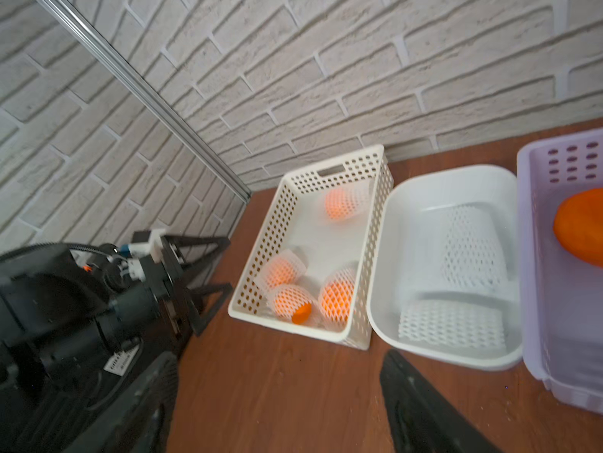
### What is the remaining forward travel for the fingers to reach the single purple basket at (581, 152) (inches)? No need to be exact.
9 in.

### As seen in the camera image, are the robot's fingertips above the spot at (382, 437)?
Yes.

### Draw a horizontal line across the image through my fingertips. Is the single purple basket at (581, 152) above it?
Yes.

